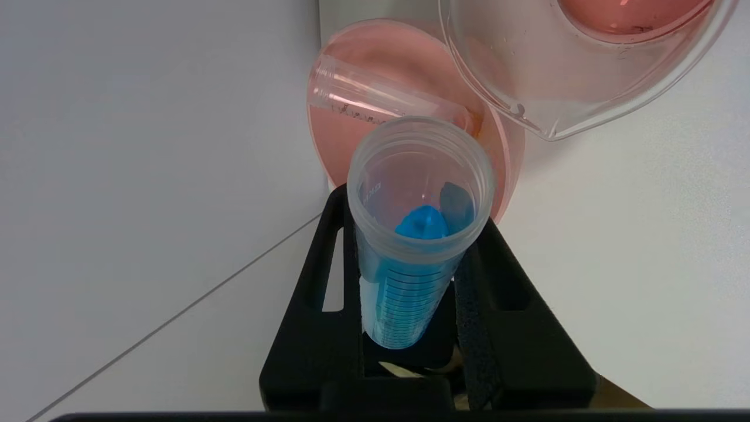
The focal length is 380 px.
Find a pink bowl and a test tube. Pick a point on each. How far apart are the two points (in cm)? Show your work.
Pink bowl: at (384, 46), depth ≈ 23.9 cm
Test tube: at (353, 91), depth ≈ 22.7 cm
Offset in the image plane ≈ 3.8 cm
Depth offset = 23.9 - 22.7 = 1.2 cm
Distance = sqrt(offset in the image plane^2 + depth offset^2) = sqrt(3.8^2 + 1.2^2) = 4.0 cm
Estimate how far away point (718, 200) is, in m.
0.204
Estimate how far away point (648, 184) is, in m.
0.223
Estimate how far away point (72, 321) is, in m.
0.268
